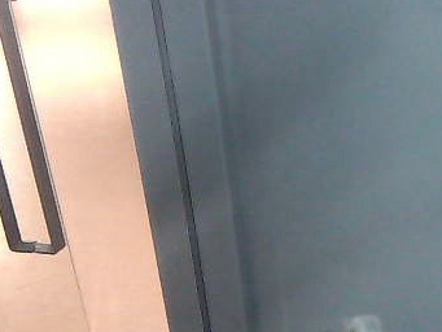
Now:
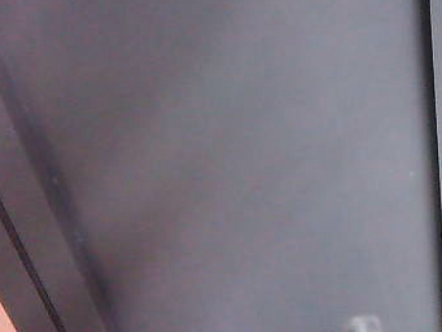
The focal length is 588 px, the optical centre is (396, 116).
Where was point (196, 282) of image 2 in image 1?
out of view
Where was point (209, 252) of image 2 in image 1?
out of view
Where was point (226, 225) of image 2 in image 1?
out of view
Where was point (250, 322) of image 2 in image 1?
out of view
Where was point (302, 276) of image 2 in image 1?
out of view
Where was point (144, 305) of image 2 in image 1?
out of view
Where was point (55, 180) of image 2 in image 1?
out of view
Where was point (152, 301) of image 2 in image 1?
out of view
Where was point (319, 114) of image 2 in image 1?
out of view
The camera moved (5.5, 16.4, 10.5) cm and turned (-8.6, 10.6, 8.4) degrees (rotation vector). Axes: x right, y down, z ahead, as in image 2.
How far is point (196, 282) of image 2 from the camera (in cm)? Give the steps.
Same point in image 1: out of view, so can't triangulate
Estimated depth: about 37.1 cm
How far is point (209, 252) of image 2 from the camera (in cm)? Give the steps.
Same point in image 1: out of view, so can't triangulate
Estimated depth: about 36.1 cm
